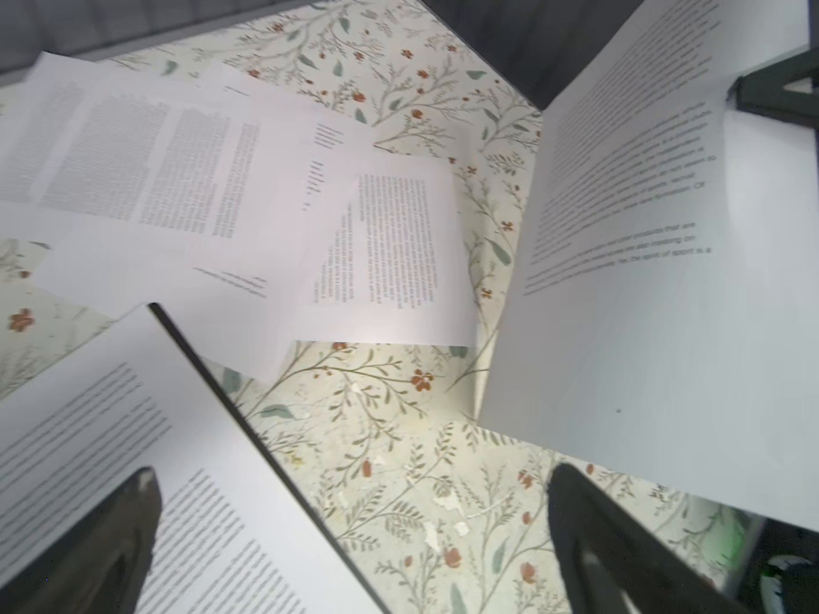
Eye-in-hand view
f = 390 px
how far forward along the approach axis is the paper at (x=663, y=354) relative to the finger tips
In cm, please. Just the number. 8.3
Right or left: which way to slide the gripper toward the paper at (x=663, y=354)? right
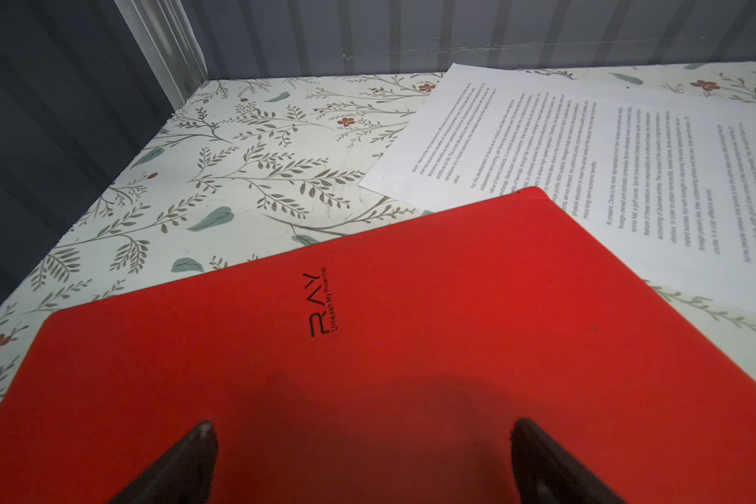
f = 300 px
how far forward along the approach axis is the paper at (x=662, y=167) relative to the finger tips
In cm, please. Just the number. 14.9
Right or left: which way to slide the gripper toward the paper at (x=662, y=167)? right
